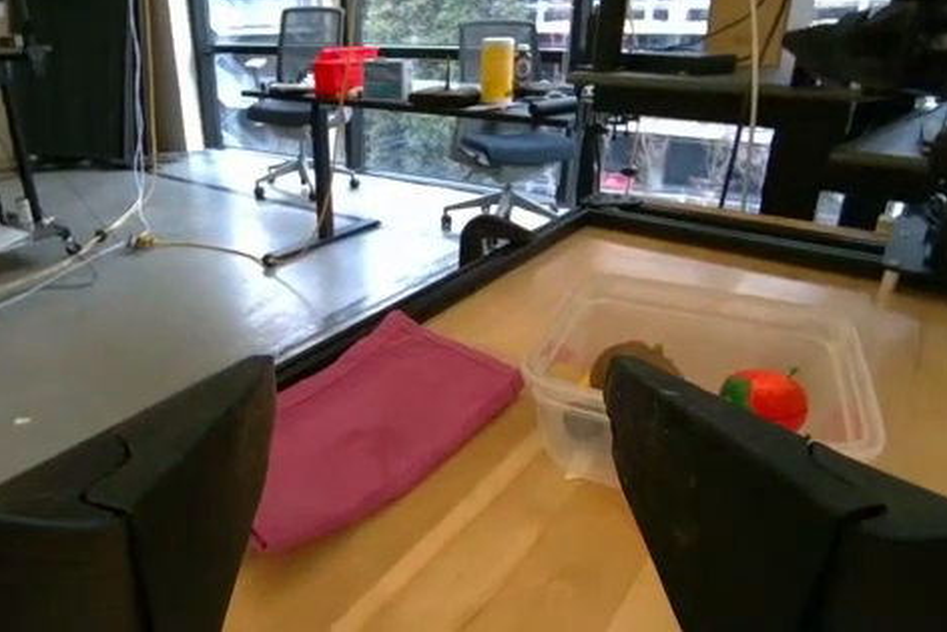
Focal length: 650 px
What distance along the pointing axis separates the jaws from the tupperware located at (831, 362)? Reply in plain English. 25.0 cm more.
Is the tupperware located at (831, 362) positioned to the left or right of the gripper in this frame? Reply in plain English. Hmm, right.
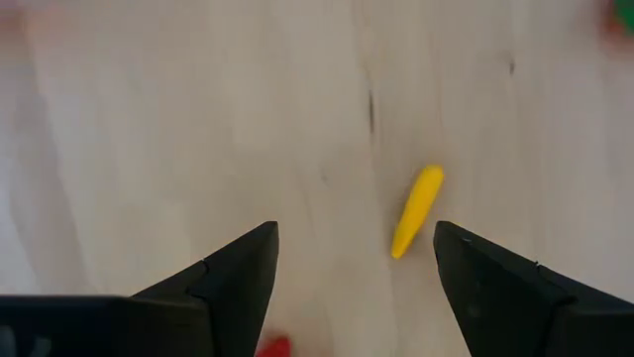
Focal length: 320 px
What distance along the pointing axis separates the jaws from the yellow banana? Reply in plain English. 9.3 cm more.
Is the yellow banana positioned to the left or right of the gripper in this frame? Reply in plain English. Hmm, right.
